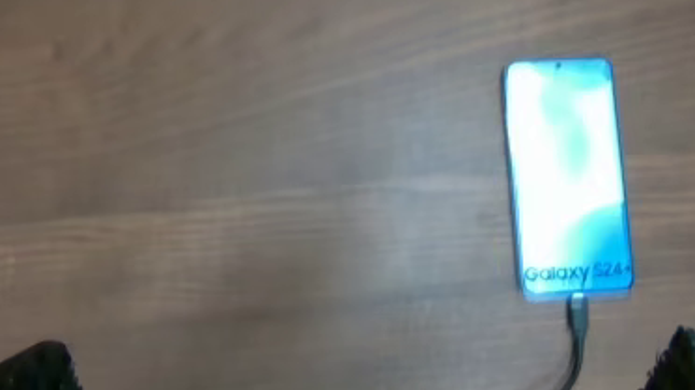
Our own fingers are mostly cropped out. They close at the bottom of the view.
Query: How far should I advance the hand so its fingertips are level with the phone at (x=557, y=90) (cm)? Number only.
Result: 32.3
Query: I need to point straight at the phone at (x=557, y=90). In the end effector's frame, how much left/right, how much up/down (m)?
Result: right 0.124; down 0.065
